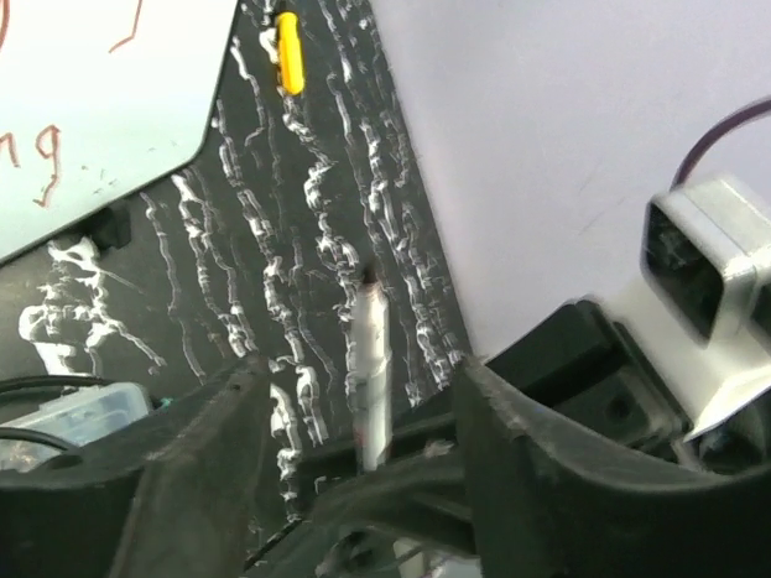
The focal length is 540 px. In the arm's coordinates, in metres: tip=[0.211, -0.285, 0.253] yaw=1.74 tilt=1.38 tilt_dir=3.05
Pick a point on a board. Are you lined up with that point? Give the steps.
Board: at (31, 102)
Spot straight below the gripper: (358, 365)
Offset right in the image ≈ -0.058 m
Offset up in the image ≈ 0.128 m
Image right, in the arm's axes = (cos(yaw), sin(yaw)) = (cos(1.74), sin(1.74)) = (-0.168, 0.986)
Image up, in the arm's axes = (-sin(yaw), cos(yaw)) = (-0.986, -0.168)
Move = offset right × image right + offset up × image up = -0.058 × (-0.168, 0.986) + 0.128 × (-0.986, -0.168) = (-0.116, -0.079) m
Goal = tip + move = (0.211, -0.285) + (-0.116, -0.079) = (0.095, -0.364) m
Length of the move = √((-0.116)² + (-0.079)²) = 0.140 m
Lined up (within 0.02 m)? 0.140 ≥ 0.02, so no
